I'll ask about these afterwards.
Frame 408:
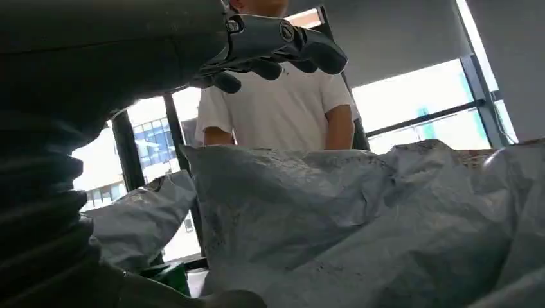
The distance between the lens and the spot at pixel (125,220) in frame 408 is 8.7in.
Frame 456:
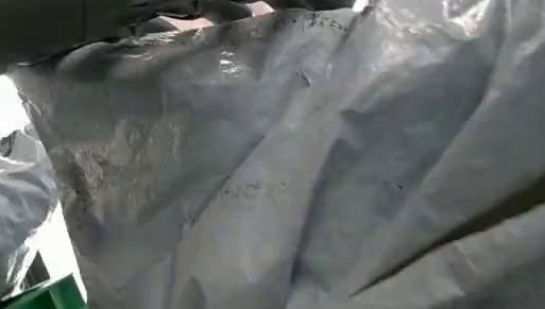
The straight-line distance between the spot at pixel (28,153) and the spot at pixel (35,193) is 0.9in.
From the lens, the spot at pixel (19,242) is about 9.1in away.
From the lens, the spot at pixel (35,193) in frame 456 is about 9.2in away.
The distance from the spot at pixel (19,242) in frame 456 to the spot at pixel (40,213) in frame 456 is 0.7in.
